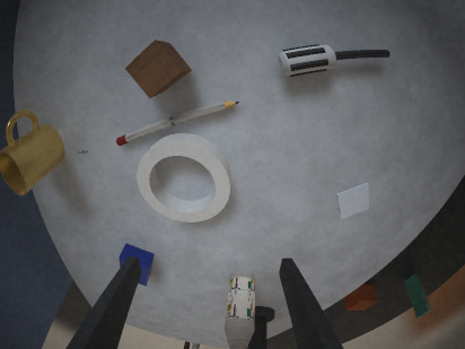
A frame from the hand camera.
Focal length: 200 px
The distance from the fingertips to the tile seen at 353,200 is 21.6 cm.
The axial distance from the jaws to the screwdriver is 6.1 cm.
Distance from the claw tips to the pencil is estimated at 14.2 cm.
Relative to where the gripper currently aims, the cube seen at 157,68 lies 4.3 cm left and 13.4 cm up.
The approach-axis offset between the TCP and the bottle is 9.0 cm.
